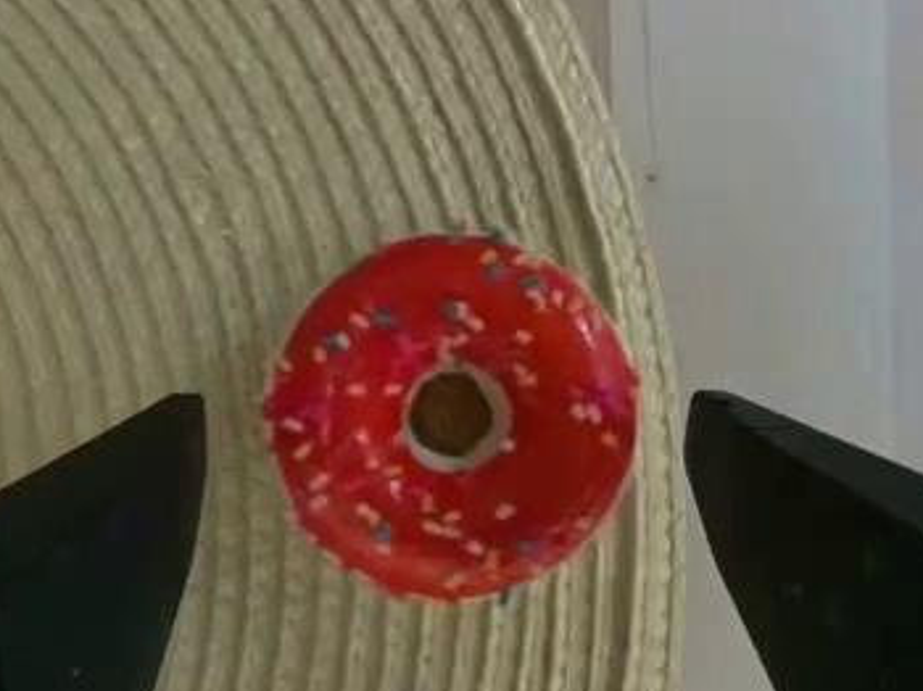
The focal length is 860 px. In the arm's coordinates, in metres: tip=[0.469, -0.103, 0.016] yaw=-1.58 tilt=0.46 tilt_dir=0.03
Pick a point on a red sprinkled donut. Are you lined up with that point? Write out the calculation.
Red sprinkled donut: pixel (452, 415)
Going straight down, the gripper lands at: (468, 435)
Offset right in the picture: about -0.002 m
Offset up in the picture: about 0.003 m
Picture right, in the arm's axes = (cos(yaw), sin(yaw)) = (cos(-1.58), sin(-1.58)) = (-0.009, -1.000)
Picture up, in the arm's axes = (-sin(yaw), cos(yaw)) = (1.000, -0.009)
Move = offset right * picture right + offset up * picture up = -0.002 * (-0.009, -1.000) + 0.003 * (1.000, -0.009) = (0.003, 0.002) m
Target = tip + move = (0.469, -0.103) + (0.003, 0.002) = (0.472, -0.101) m
Length of the move = sqrt(0.003^2 + 0.002^2) = 0.004 m
Lined up (within 0.02 m)? 0.004 < 0.02, so yes
